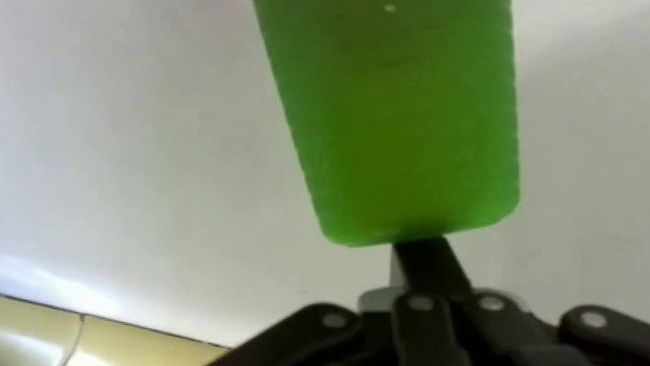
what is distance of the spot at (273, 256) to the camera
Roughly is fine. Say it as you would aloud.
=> Twenty-four centimetres
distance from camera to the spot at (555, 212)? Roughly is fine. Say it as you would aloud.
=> Twenty-eight centimetres
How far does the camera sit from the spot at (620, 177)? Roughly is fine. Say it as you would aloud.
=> Twenty-seven centimetres
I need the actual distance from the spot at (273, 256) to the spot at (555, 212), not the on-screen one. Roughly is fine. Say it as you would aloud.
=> Thirteen centimetres
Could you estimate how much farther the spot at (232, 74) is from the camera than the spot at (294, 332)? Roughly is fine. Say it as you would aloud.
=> Thirteen centimetres
